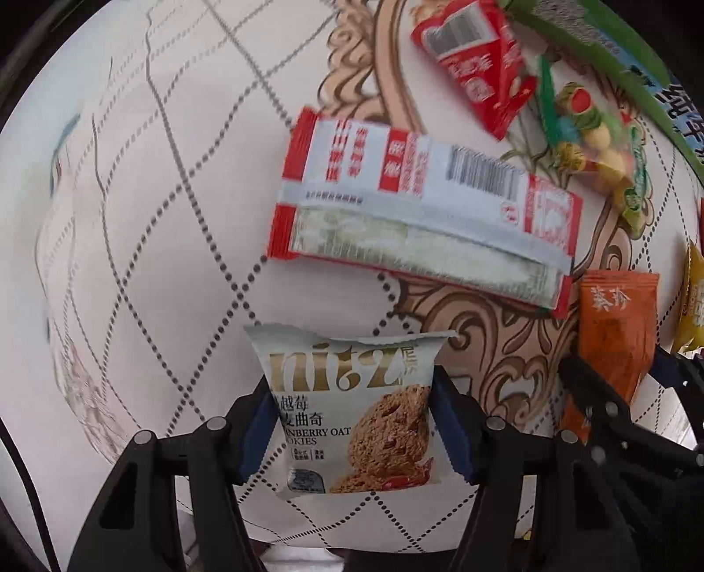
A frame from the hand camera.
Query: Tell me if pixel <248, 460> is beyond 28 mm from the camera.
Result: Yep
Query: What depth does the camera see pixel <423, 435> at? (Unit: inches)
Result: 3.8 in
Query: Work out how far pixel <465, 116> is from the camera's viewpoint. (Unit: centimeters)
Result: 8.8 cm
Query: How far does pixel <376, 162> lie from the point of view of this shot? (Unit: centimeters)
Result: 9.2 cm
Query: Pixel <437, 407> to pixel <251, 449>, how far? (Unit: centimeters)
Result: 6.7 cm
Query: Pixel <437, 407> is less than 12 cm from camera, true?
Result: Yep
